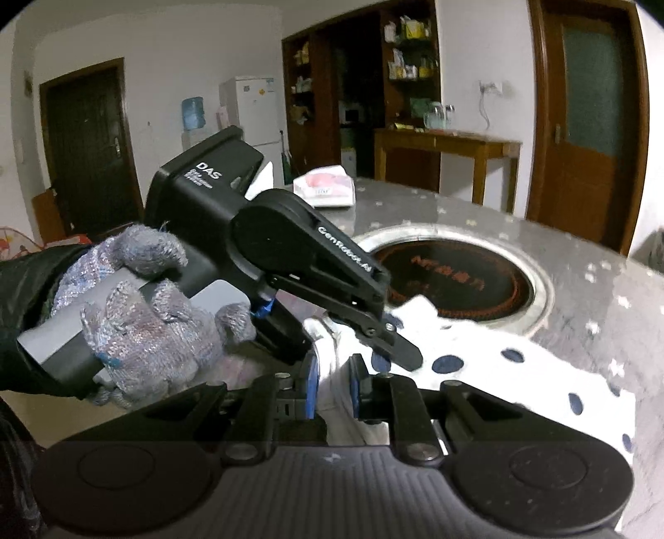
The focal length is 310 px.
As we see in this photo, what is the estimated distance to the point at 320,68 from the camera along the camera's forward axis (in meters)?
2.94

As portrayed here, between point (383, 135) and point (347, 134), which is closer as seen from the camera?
point (383, 135)

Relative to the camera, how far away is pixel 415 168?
2528mm

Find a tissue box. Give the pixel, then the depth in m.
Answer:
[324, 190], 0.579 m

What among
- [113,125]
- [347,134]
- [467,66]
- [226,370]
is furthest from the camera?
[347,134]

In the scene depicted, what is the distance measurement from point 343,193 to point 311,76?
11.097 ft

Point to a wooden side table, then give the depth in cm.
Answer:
(449, 140), 144.5 cm

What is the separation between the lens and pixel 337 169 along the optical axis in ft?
1.95

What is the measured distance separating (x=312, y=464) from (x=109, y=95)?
3774 mm

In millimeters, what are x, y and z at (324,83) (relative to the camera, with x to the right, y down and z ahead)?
(-72, -2370, 3018)

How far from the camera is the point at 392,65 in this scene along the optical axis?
2.28 m

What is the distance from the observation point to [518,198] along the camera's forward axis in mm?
1907

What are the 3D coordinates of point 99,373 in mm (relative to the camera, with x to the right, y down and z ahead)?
(-102, 38, 104)

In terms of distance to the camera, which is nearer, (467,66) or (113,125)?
(467,66)

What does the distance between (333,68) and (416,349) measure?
3771 mm

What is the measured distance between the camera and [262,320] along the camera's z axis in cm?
19.6

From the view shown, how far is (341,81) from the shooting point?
10.220 feet

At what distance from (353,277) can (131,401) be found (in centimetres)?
12.4

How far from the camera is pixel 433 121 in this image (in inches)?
72.37

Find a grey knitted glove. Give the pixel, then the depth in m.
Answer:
(145, 328), 0.114 m
